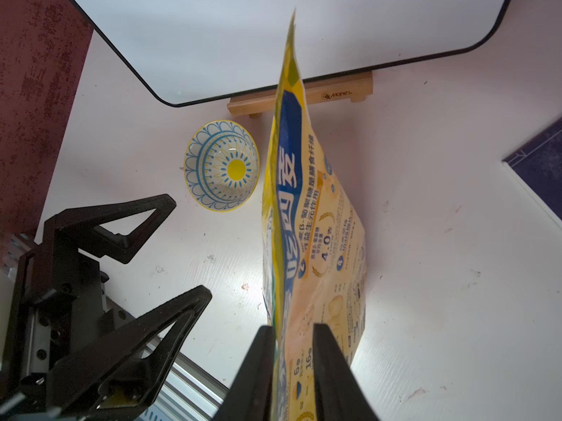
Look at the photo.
Pointing the fingers straight at the wooden stand at pixel (353,86) calls for a shift of 7.2 centimeters right and 7.3 centimeters up.
Depth-wise, along the approach, the bowl at pixel (221,158) lies in front of the fingers by 31.2 centimeters.
From the hand's current position, the bowl at pixel (221,158) is to the left.
The approach-axis offset between the TCP and the wooden stand at pixel (353,86) is 25.4 centimeters.
